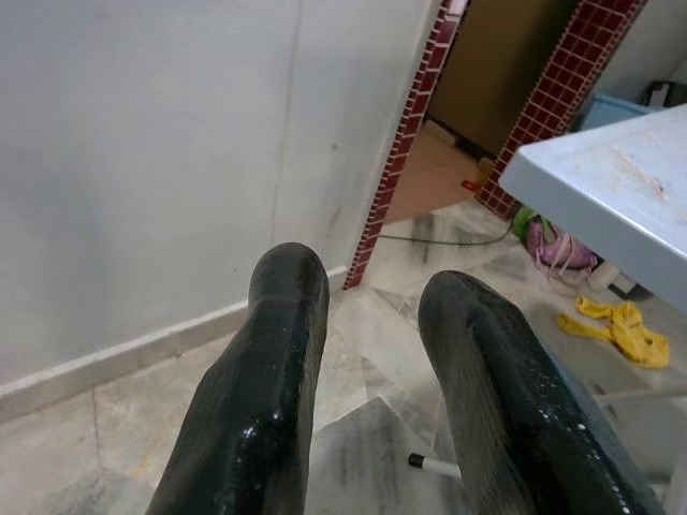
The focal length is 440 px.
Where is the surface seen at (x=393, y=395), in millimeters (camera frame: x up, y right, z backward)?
(-336, 111, -1056)

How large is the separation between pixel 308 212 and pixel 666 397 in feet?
2.839

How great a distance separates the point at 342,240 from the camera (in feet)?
3.777

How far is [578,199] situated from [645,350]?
1257 millimetres

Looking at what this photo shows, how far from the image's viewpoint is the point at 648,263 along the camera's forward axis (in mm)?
390

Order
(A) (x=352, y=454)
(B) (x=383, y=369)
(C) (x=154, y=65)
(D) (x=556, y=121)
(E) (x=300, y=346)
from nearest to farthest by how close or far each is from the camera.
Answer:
(E) (x=300, y=346) < (C) (x=154, y=65) < (A) (x=352, y=454) < (B) (x=383, y=369) < (D) (x=556, y=121)

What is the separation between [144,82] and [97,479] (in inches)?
26.59

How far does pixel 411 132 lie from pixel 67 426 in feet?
3.030

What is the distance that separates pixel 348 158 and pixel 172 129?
15.86 inches

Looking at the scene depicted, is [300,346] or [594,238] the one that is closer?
[300,346]

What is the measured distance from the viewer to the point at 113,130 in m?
0.624

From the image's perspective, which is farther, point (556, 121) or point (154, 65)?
point (556, 121)

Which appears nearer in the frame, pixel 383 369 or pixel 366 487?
pixel 366 487

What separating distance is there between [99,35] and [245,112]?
9.51 inches

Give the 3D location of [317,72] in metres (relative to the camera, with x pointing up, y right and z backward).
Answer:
(0.328, -0.053, -0.790)

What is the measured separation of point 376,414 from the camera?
1.005m

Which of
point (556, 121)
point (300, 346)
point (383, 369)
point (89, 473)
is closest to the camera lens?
point (300, 346)

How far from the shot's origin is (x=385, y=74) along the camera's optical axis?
2.943ft

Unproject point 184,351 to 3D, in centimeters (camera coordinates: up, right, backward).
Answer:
(-21.5, -36.4, -98.5)

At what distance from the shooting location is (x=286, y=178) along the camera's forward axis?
2.921 feet

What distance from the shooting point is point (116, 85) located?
1.940 feet

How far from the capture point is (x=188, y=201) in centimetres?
77.3

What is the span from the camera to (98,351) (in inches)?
33.43
